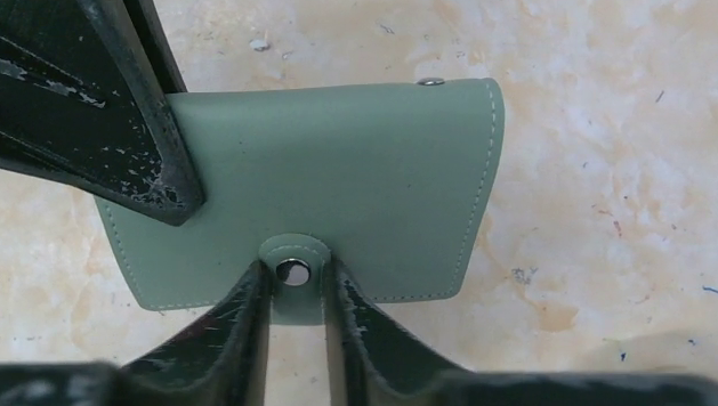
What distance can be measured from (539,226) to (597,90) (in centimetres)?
7.7

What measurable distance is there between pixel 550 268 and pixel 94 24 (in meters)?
0.225

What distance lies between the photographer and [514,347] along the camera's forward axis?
0.243m

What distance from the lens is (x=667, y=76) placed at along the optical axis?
268 millimetres

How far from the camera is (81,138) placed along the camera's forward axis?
0.102 meters

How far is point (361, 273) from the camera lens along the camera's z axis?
0.144 m

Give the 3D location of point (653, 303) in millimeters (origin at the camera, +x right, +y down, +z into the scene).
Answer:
(144, 50, 254)

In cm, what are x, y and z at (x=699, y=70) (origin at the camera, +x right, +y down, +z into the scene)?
(17.5, -6.9, 27.1)

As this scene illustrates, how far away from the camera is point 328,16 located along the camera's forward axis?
24.8 centimetres

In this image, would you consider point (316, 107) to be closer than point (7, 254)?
Yes

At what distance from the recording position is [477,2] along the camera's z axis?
259 mm

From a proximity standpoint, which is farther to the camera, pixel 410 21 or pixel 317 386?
pixel 410 21

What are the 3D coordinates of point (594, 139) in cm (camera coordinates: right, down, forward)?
(11.8, -3.2, 25.9)

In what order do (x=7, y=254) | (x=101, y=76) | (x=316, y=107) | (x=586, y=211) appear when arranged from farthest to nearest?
(x=586, y=211) > (x=7, y=254) > (x=316, y=107) > (x=101, y=76)

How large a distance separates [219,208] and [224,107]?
0.027m

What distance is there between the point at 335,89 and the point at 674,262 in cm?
22.1

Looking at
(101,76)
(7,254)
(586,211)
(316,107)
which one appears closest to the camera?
(101,76)

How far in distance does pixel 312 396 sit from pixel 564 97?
0.193 meters

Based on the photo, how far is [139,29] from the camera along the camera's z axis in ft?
0.335

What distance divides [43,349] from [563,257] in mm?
252

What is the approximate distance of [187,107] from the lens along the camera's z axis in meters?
0.111

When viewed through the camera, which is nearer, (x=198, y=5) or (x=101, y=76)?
(x=101, y=76)

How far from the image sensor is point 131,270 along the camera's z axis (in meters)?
0.136
